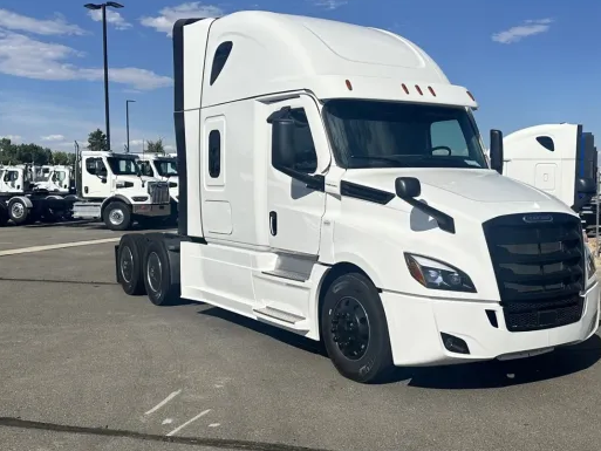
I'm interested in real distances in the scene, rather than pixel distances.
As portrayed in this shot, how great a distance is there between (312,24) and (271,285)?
8.43ft

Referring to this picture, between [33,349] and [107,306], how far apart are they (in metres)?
2.38

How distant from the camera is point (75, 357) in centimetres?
701

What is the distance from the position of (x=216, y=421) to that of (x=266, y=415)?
1.15 feet

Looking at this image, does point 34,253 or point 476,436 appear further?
point 34,253

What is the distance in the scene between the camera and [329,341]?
6140mm

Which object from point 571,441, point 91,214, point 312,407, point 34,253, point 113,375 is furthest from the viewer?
point 91,214

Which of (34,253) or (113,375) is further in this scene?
(34,253)

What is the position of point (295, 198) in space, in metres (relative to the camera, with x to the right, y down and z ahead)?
(-0.04, -0.24, 6.58)

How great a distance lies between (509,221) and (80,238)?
59.6 ft

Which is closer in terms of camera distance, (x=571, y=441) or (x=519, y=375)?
(x=571, y=441)

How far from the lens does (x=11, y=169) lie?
3116 centimetres

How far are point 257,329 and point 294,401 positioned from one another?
2.58 meters

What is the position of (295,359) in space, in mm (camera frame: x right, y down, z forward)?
(-40, 1221, 6729)

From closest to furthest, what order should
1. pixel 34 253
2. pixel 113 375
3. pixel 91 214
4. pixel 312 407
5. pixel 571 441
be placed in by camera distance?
pixel 571 441, pixel 312 407, pixel 113 375, pixel 34 253, pixel 91 214

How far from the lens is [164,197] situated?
2368 centimetres

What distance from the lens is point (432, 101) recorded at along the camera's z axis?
669 cm

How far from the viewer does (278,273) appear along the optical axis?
6.84 m

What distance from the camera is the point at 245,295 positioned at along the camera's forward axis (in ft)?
24.4

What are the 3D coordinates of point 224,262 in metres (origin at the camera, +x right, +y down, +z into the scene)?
(-0.80, 0.40, 7.84)

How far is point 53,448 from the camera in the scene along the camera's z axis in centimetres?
469

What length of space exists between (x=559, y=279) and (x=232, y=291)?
3.47 metres

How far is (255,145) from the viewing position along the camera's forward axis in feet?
23.3
